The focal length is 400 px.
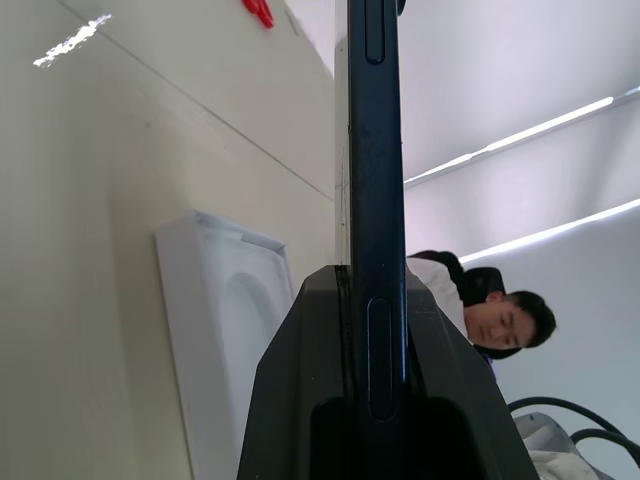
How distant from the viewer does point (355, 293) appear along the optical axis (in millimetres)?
63

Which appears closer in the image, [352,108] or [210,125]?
[352,108]

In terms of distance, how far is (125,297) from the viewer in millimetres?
186

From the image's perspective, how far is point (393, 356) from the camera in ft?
0.200

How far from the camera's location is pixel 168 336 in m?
0.200

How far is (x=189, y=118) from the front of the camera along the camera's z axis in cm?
29.9

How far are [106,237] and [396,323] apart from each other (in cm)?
17.3

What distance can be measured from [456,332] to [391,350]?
0.016 metres

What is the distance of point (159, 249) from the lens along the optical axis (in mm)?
214

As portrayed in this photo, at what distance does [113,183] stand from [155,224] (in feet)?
0.099

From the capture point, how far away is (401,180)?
0.068 m

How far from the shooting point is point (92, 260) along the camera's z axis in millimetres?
179

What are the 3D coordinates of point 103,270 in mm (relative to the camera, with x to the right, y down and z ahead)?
(-100, 13, 182)

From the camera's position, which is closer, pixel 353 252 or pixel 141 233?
pixel 353 252

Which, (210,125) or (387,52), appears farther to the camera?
(210,125)

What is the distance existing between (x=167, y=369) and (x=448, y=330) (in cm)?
16.3

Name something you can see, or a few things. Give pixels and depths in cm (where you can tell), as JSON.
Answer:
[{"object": "phone", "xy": [372, 150], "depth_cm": 6.7}, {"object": "person", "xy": [505, 320]}]

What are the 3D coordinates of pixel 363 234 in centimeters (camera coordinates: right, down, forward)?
(0.7, -0.1, 6.5)
